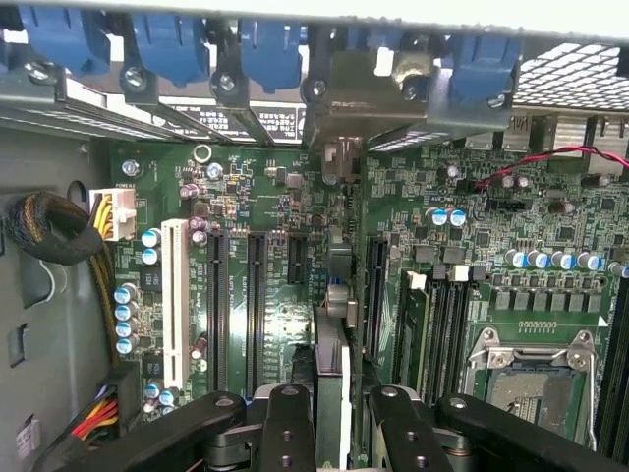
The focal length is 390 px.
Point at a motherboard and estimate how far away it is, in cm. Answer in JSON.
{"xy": [468, 287], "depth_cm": 20.2}
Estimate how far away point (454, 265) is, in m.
0.21
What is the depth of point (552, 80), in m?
0.12
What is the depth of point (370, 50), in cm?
8.3
